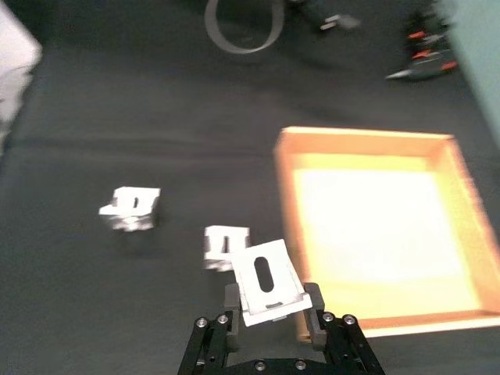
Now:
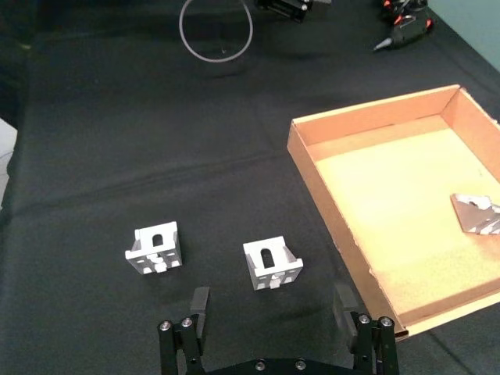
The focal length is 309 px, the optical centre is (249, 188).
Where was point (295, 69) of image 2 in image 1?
[308, 76]
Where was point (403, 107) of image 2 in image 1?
[392, 142]
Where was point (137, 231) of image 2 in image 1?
[118, 190]
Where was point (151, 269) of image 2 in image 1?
[121, 227]
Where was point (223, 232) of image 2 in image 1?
[195, 210]
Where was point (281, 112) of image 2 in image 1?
[283, 115]
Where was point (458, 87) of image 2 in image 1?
[449, 138]
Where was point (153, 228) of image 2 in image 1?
[137, 190]
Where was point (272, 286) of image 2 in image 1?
[220, 269]
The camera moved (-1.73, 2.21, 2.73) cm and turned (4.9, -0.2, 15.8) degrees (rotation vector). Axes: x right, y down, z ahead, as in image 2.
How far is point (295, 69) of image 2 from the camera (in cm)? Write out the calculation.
Same point in image 1: (308, 76)
Lens distortion: small
With the camera's turn undone = (308, 76) rotated by (-4.9, 0.2, -15.8) degrees = (279, 93)
Parallax in y = 93 - 69 = 24 px
Pixels from centre = 93 - 188 = -95 px
Depth = (focal length · move down - pixels from centre · move ahead) / parallax = (309 · 2.21 - (-95) · 2.73) / 24 = (682.89 - (-259.35)) / 24 = 942.24 / 24 = 39.3 cm
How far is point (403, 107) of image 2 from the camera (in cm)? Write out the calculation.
Same point in image 1: (392, 142)
Lens distortion: small
With the camera's turn undone = (392, 142) rotated by (-4.9, 0.2, -15.8) degrees = (377, 132)
Parallax in x = 377 - 403 = -26 px
Pixels from centre = 377 - 249 = 128 px
Depth = (focal length · move right - pixels from centre · move ahead) / parallax = (309 · (-1.73) - 128 · 2.73) / (-26) = (-534.57 - 349.44) / (-26) = -884.01 / (-26) = 34.0 cm
